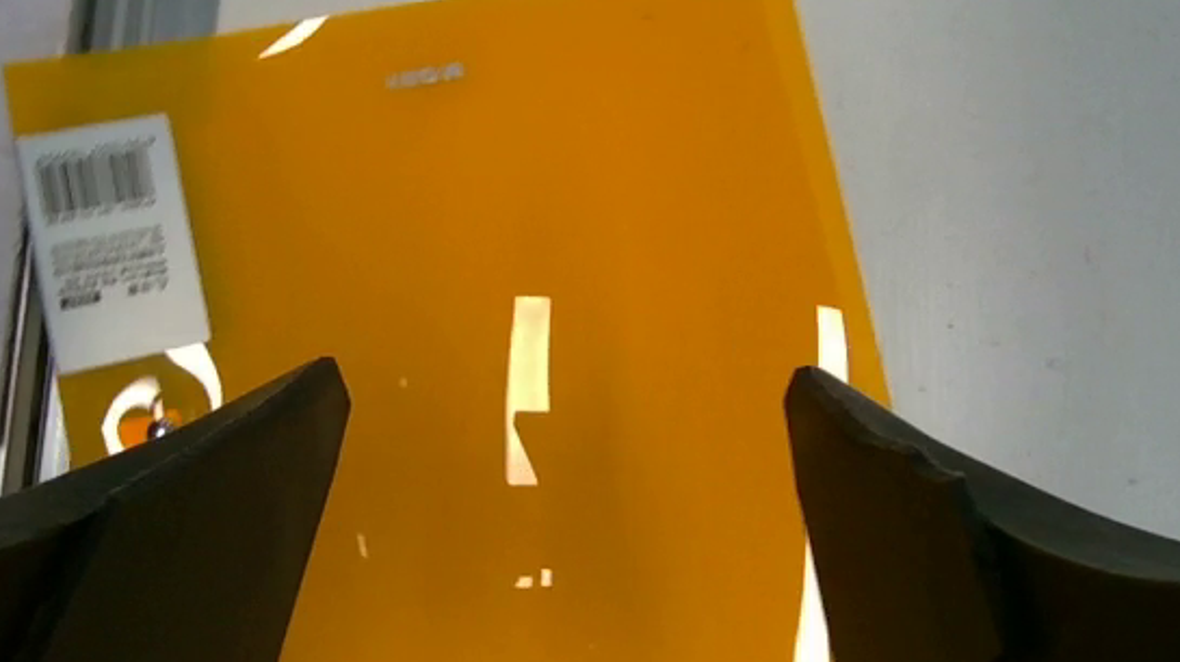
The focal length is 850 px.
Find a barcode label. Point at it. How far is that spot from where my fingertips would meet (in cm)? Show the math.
Where the fingertips would meet: at (562, 386), depth ≈ 14.9 cm
Barcode label: at (111, 247), depth ≈ 24.7 cm
Forward = object depth - fingertip depth = 24.7 - 14.9 = 9.8 cm
Right of the fingertips ≈ -13.6 cm
Down from the fingertips ≈ -3.0 cm
Straight-line distance = √(forward² + right² + down²) = √(9.8² + (-13.6)² + (-3.0)²) = 17.0 cm
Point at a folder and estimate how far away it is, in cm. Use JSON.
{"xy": [490, 236], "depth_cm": 26.4}
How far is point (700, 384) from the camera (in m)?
0.27
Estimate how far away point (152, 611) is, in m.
0.09
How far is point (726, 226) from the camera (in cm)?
27.5
